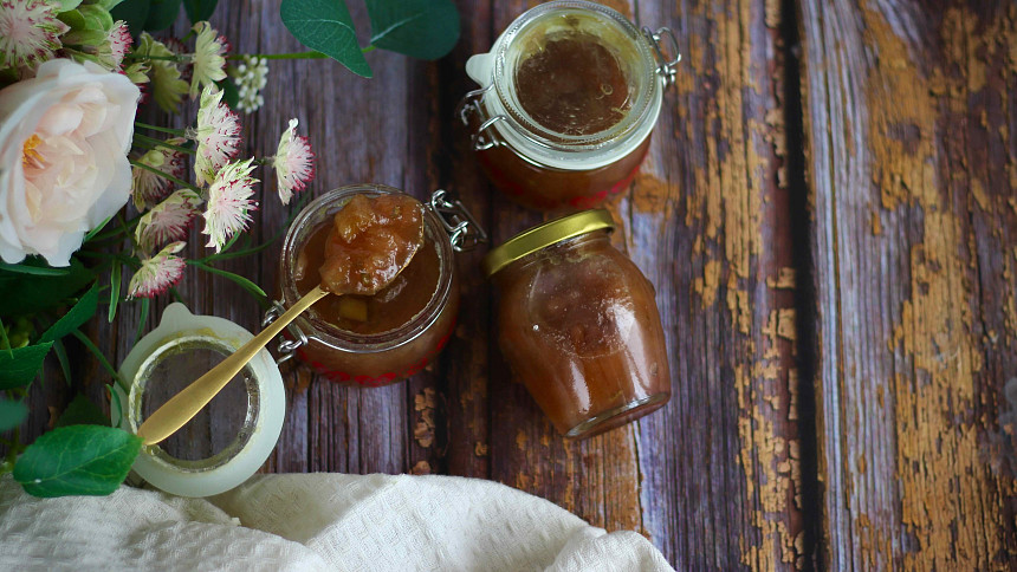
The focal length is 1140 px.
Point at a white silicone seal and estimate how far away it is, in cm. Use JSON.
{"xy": [254, 423], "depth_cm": 46.6}
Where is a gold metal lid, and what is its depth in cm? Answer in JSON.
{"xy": [545, 238], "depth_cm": 46.4}
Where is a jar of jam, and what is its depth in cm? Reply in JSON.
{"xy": [578, 325], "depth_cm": 47.2}
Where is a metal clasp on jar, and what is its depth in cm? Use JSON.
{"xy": [486, 123], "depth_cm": 47.1}
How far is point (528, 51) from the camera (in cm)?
48.2
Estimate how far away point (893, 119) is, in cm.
54.3
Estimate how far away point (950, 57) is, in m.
0.55
